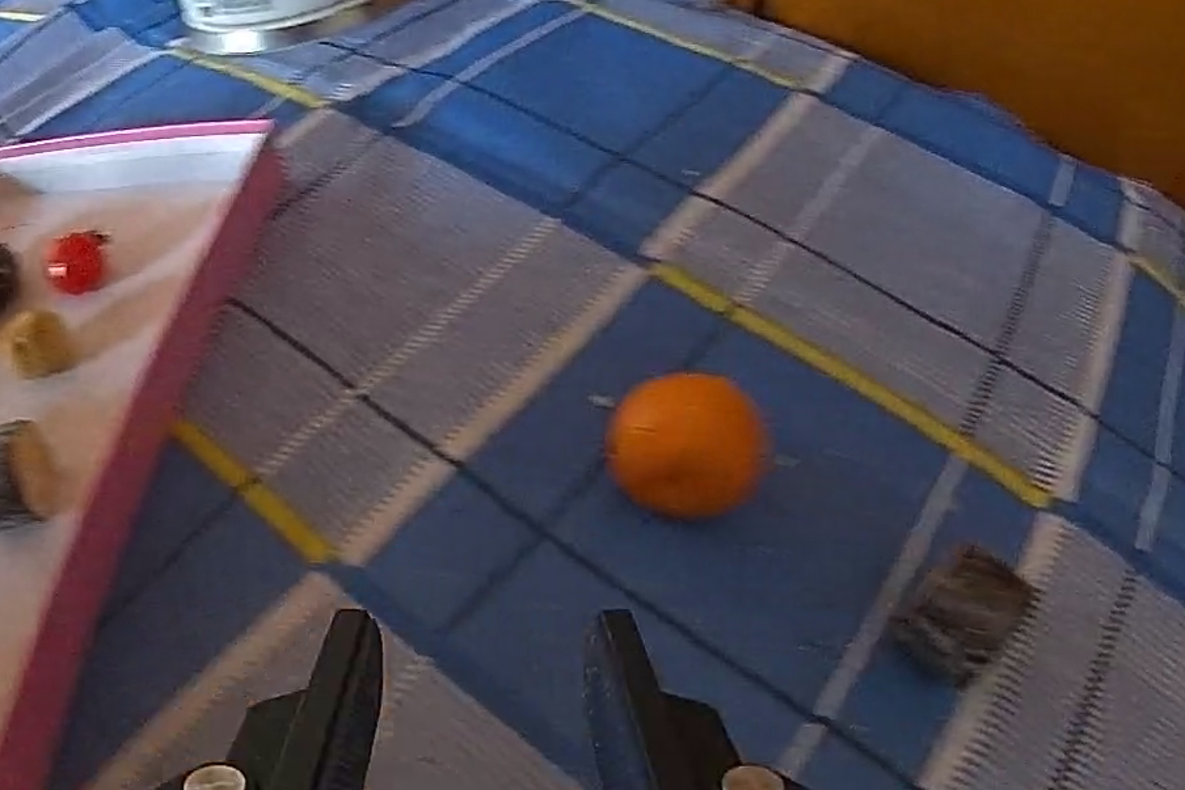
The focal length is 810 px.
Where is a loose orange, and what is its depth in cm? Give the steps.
Position in the image: (683, 447)
Edges: (604, 446), (768, 446)
Size in pixels = 768 − 604 = 164 px
Actual size ≈ 4.5 cm
Distance = focal length × actual size ÷ size in pixels = 810 × 4.5 ÷ 164 = 22.2 cm
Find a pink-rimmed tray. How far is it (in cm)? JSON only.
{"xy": [133, 473], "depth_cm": 22.8}
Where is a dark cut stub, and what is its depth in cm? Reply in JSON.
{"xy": [958, 611], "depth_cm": 17.2}
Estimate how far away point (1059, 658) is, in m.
0.185
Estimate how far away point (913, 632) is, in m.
0.183
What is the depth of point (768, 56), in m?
0.368
